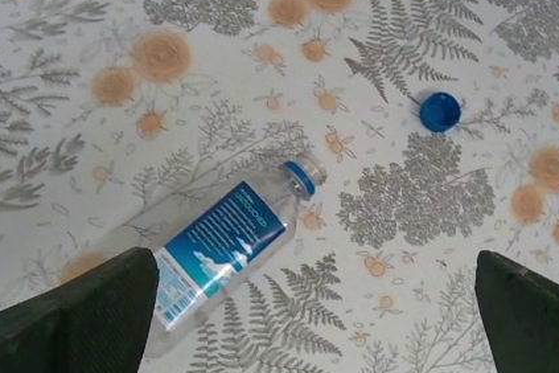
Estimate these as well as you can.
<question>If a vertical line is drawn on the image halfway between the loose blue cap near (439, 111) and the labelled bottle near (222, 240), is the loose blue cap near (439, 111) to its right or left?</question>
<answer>Right</answer>
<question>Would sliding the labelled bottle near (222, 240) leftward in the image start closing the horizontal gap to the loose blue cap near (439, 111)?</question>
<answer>No</answer>
